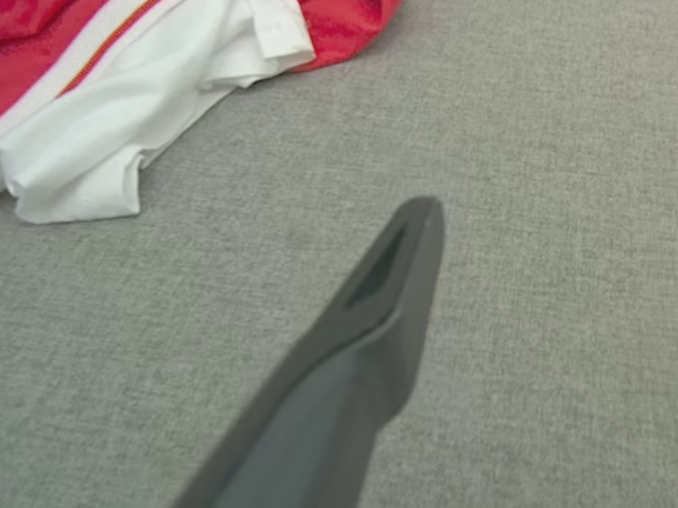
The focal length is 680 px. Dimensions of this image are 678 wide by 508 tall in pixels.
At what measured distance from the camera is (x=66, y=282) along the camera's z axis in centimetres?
23.0

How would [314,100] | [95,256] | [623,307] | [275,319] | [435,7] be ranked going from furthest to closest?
[435,7], [314,100], [95,256], [275,319], [623,307]

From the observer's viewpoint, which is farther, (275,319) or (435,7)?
(435,7)

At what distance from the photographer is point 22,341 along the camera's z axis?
0.219 meters

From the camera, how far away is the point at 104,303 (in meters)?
0.222

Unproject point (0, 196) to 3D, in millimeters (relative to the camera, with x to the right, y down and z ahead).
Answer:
(-106, -20, 258)

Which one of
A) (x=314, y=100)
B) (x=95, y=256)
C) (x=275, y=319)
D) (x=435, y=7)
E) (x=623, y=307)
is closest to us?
(x=623, y=307)

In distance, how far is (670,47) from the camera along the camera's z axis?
25.7 cm

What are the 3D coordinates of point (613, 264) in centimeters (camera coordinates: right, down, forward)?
(8.1, 0.4, 19.4)

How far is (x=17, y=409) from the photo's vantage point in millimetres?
207

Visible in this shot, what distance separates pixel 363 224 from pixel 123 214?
0.075 meters

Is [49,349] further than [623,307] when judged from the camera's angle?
Yes

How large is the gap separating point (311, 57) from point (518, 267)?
0.129 m

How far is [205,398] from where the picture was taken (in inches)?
7.77

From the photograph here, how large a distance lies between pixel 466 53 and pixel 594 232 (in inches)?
4.26

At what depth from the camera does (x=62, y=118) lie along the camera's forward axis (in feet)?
0.791

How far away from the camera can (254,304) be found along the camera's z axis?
21.1 cm

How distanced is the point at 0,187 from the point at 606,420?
0.660 ft

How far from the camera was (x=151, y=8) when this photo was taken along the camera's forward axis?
0.267m

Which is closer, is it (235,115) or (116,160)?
(116,160)

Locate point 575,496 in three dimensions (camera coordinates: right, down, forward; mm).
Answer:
(56, 60, 161)

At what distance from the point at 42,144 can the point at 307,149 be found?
7.8 cm

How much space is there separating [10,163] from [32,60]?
53mm
